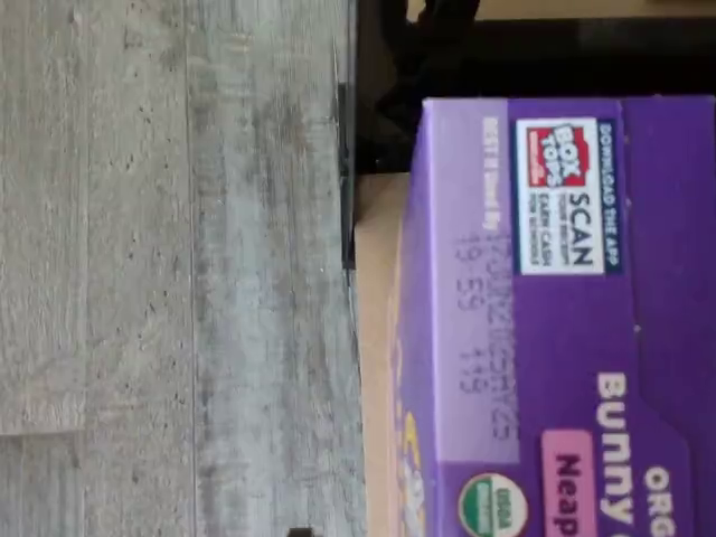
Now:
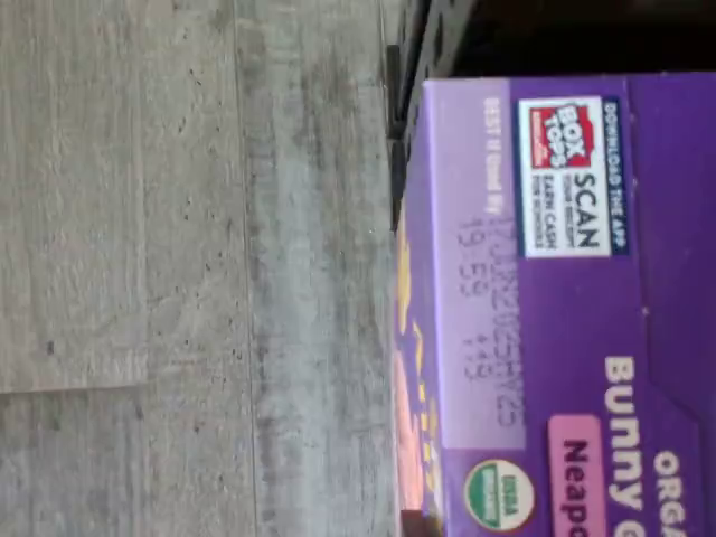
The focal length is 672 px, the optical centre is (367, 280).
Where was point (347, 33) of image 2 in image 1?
[300, 71]
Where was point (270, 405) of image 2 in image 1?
[213, 452]
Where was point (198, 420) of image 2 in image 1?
[137, 468]
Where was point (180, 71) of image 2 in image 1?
[129, 108]
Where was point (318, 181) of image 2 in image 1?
[268, 219]
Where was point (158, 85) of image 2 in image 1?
[106, 122]
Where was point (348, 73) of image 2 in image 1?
[301, 111]
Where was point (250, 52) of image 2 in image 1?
[201, 89]
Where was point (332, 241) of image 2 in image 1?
[283, 279]
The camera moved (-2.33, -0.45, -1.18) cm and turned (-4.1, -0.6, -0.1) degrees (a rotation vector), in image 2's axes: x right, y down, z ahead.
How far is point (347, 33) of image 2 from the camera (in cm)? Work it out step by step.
In image 1: (300, 71)
Lens distortion: small
Corrected for the turn = (300, 71) rotated by (4.1, 0.6, 0.1) degrees = (306, 17)
Shift in x = 306 - 347 = -41 px
Pixels from centre = 306 - 367 = -61 px
Depth = (focal length * move right - pixels from centre * move ahead) / shift = (672 * (-2.33) - (-61) * (-1.18)) / (-41) = (-1565.76 - 71.98) / (-41) = -1637.74 / (-41) = 39.9 cm
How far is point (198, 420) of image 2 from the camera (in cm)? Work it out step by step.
In image 1: (137, 468)
Lens distortion: small
Corrected for the turn = (137, 468) rotated by (4.1, 0.6, 0.1) degrees = (148, 416)
Shift in x = 148 - 198 = -50 px
Pixels from centre = 148 - 367 = -219 px
Depth = (focal length * move right - pixels from centre * move ahead) / shift = (672 * (-2.33) - (-219) * (-1.18)) / (-50) = (-1565.76 - 258.42) / (-50) = -1824.18 / (-50) = 36.5 cm
